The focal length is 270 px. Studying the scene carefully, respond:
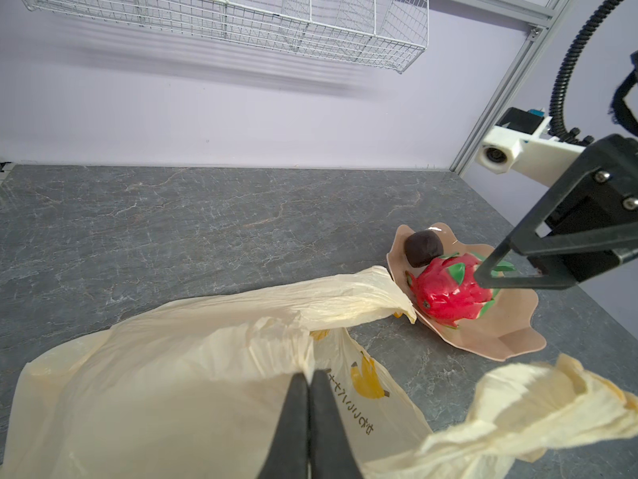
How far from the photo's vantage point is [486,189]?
32.90 inches

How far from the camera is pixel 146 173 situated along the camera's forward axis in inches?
21.45

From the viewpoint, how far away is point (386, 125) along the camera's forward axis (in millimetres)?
742

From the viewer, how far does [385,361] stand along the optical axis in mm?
395

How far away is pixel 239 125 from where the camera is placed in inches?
23.78

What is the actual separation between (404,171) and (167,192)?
0.646 metres

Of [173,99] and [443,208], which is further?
[443,208]

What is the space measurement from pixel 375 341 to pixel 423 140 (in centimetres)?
62.4

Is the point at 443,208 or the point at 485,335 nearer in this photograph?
the point at 485,335

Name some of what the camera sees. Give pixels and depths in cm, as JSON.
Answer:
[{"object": "dragon fruit", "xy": [451, 290], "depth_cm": 39.6}]

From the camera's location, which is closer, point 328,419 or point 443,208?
point 328,419

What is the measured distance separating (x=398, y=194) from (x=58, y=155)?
30.30 inches

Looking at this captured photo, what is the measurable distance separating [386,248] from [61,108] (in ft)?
2.205

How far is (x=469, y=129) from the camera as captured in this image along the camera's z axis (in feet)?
2.788

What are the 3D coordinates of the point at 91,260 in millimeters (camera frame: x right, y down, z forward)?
(-344, 29, 386)

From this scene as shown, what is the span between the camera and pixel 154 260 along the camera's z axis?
412 millimetres

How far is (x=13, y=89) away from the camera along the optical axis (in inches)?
17.00

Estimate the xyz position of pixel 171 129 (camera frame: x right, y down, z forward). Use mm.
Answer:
(-319, -221, 558)
